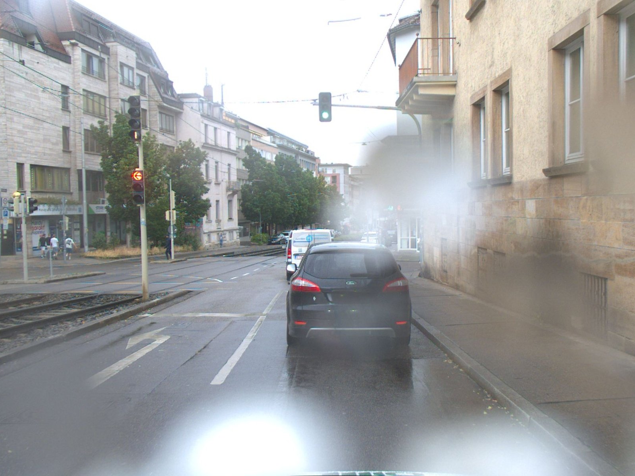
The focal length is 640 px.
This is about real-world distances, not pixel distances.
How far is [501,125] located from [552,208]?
11.9 ft

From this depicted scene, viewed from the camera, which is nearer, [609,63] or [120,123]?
[609,63]

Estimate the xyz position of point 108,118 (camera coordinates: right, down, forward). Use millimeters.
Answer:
(-18510, -10122, 57547)

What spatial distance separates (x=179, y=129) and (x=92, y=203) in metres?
17.8

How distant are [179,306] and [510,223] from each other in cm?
784

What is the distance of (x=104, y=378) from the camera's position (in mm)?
7248

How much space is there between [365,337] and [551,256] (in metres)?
3.68

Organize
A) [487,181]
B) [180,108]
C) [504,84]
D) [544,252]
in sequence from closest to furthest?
[544,252], [504,84], [487,181], [180,108]

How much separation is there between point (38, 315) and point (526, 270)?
11.2 m

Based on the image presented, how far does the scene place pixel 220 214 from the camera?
250 ft

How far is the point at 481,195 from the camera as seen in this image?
565 inches

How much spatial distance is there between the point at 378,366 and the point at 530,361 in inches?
76.2

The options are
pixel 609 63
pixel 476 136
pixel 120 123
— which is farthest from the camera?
pixel 120 123

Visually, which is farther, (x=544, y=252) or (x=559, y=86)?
(x=544, y=252)

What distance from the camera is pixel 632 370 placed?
6506mm

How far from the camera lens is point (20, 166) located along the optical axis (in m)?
46.5

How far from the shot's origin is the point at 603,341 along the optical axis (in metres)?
8.19

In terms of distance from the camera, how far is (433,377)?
816 cm

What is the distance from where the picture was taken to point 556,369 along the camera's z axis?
674 cm

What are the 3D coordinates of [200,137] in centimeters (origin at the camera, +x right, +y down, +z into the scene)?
(-1280, -1051, 7033)

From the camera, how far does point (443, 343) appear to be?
9.19 m

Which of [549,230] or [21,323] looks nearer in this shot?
[549,230]

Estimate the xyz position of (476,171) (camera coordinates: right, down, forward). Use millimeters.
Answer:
(3747, -1491, 15034)
